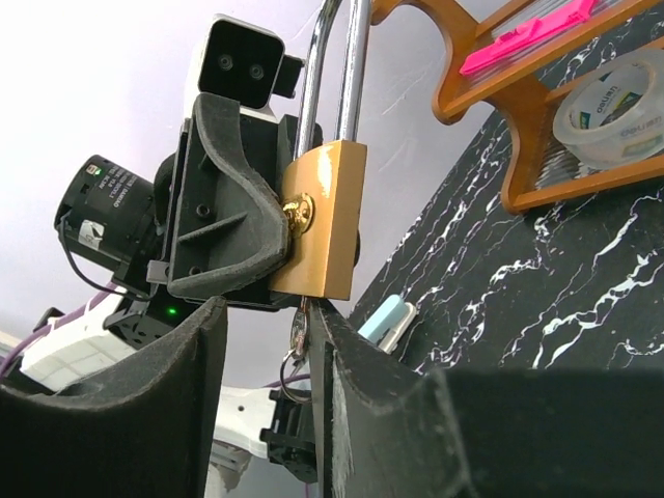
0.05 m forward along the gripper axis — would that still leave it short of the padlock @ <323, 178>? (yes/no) no
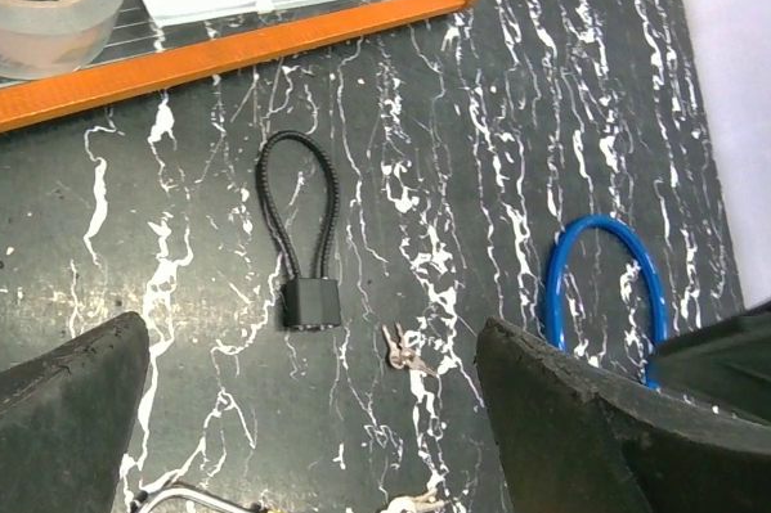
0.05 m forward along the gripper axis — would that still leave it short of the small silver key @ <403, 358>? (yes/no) yes
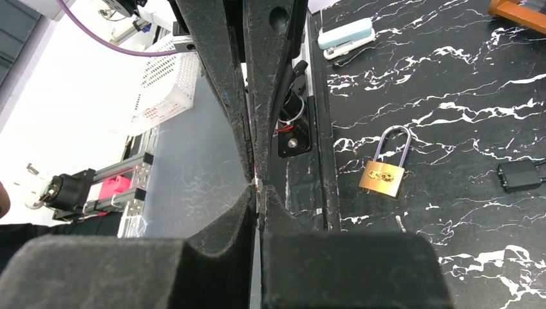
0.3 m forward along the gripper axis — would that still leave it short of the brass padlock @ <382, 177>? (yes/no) no
